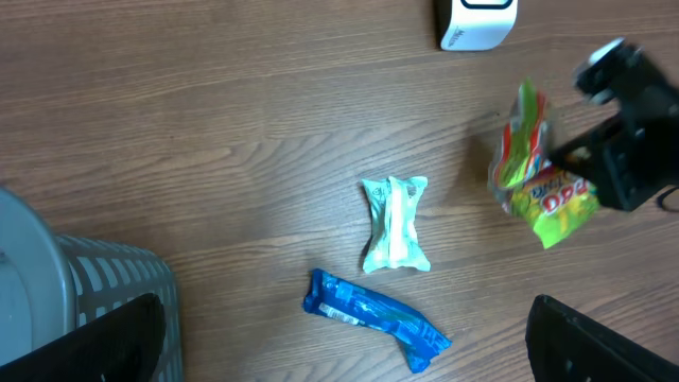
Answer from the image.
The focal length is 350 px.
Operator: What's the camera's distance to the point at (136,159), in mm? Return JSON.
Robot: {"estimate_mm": 432}
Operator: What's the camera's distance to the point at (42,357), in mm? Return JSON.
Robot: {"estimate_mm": 62}
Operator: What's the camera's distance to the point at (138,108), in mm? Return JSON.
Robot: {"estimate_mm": 441}
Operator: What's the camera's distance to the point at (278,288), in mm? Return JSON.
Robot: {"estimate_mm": 430}
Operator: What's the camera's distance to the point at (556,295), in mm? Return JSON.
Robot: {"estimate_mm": 466}
